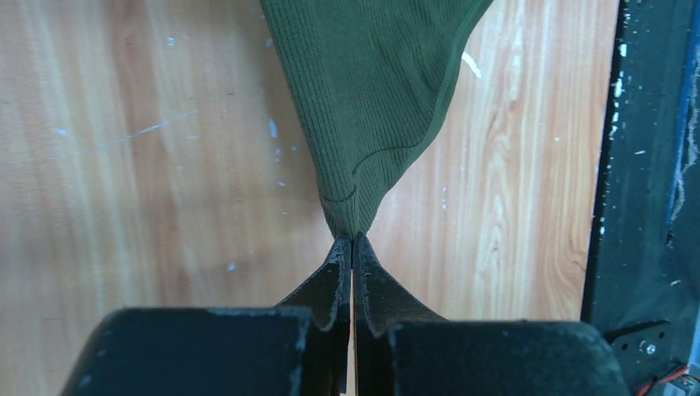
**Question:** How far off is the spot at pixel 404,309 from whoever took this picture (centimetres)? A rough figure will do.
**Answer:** about 8 centimetres

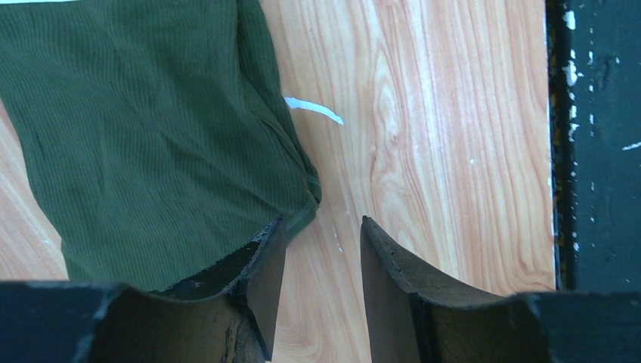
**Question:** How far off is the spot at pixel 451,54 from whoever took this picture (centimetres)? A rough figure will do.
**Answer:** about 15 centimetres

